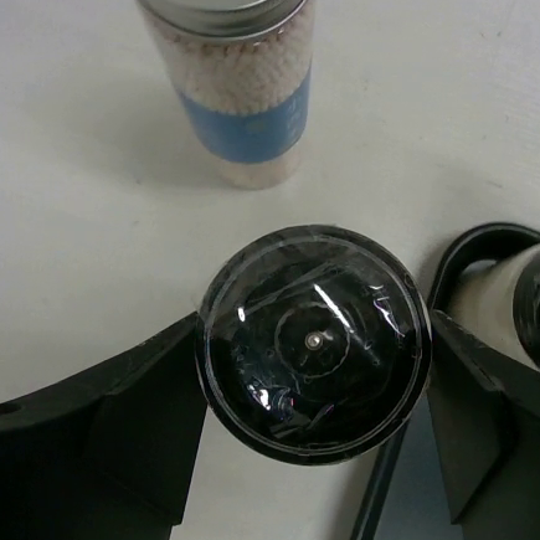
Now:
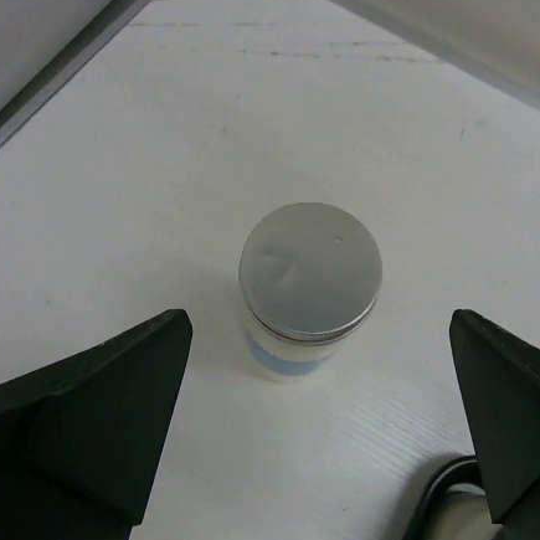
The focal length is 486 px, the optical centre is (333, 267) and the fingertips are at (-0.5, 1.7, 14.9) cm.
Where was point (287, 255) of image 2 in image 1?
out of view
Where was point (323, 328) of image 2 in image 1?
[252, 1]
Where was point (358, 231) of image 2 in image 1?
out of view
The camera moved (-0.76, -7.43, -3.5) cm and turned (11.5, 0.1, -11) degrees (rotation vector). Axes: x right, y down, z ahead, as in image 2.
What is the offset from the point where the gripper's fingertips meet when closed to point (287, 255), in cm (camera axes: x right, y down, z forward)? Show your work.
In image 1: out of view, so can't triangulate
Estimated depth ~ 19.3 cm
Right of the camera = (x - centre x) * depth / focal length = (287 - 333) * 19.3 / 486 = -1.8 cm
Down from the camera = (y - centre y) * depth / focal length = (255 - 267) * 19.3 / 486 = -0.5 cm
From the fingertips = (right, down, depth) - fingertips = (-1.8, -0.5, 19.3) - (-0.5, 1.7, 14.9) = (-1.3, -2.2, 4.4) cm
Between the fingers? no
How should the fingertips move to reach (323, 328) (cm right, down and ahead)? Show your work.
In image 1: (252, 1)
Lens distortion: small
With the camera's turn undone = (252, 1) rotated by (-11.5, -0.1, 11) degrees = (297, 107)
Disparity in y = 107 - 328 = -221 px
Pixels from centre = 107 - 267 = -160 px
Depth = (focal length * move down - pixels from centre * move ahead) / disparity = (486 * (-7.43) - (-160) * (-3.5)) / (-221) = (-3610.98 - 560) / (-221) = -4170.98 / (-221) = 18.9 cm
Right of the camera = (x - centre x) * depth / focal length = (323 - 333) * 18.9 / 486 = -0.4 cm
Down from the camera = (y - centre y) * depth / focal length = (328 - 267) * 18.9 / 486 = 2.4 cm
From the fingertips = (right, down, depth) - fingertips = (-0.4, 2.4, 18.9) - (-0.5, 1.7, 14.9) = (0.1, 0.7, 4.0) cm
Between the fingers? no
